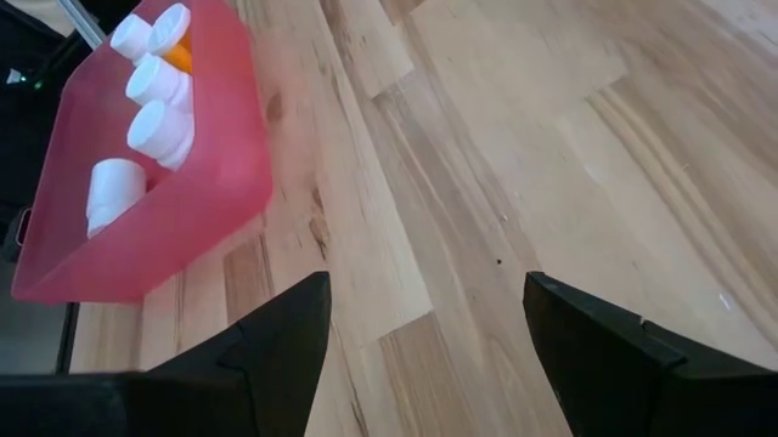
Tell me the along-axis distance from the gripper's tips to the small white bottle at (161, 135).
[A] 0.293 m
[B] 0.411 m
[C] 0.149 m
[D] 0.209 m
C
